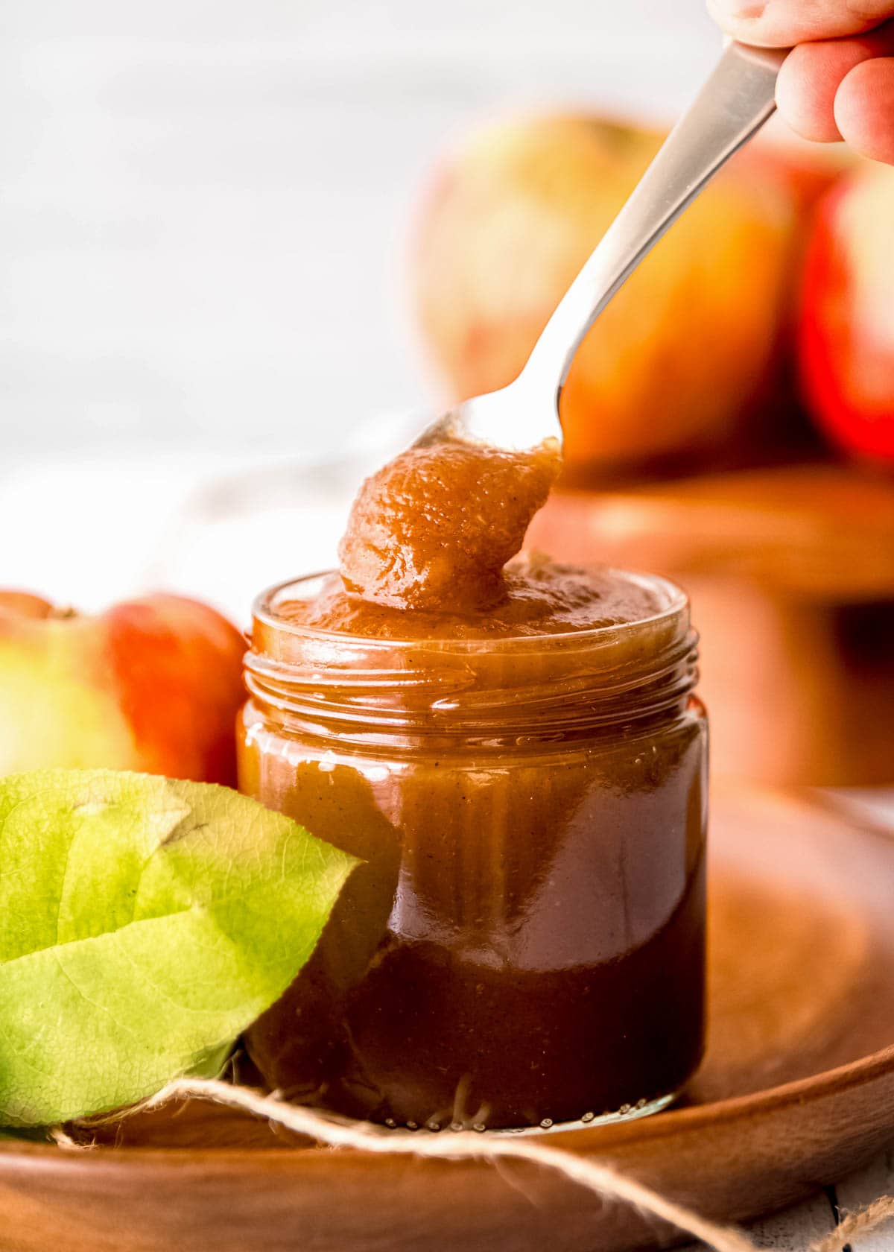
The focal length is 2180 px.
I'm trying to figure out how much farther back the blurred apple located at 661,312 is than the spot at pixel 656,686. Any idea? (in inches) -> 7.0 in.
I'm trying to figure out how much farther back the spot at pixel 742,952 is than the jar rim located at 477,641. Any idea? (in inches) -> 2.9 in.
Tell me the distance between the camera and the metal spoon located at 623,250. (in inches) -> 12.5 in.
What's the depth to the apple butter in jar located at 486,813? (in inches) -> 10.9 in.
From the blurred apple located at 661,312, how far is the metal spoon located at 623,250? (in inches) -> 6.1 in.
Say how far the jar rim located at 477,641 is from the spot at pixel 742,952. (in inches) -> 3.9 in.
